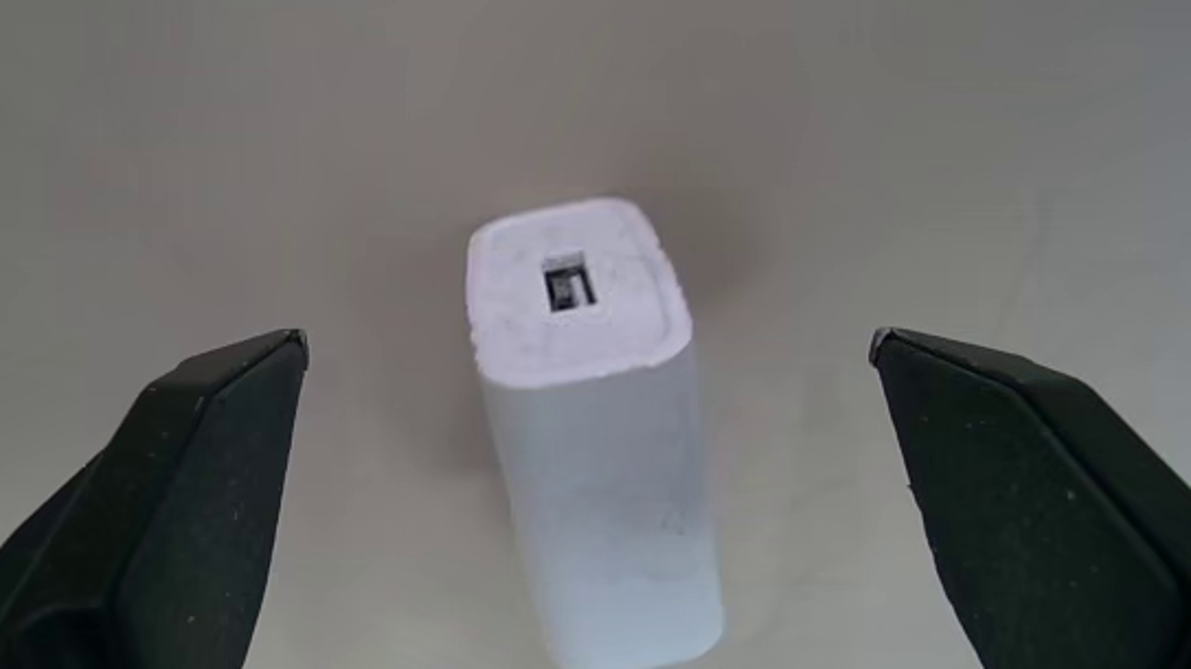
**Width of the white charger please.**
Approx. 0.9 in

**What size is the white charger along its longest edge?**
Approx. 2.4 in

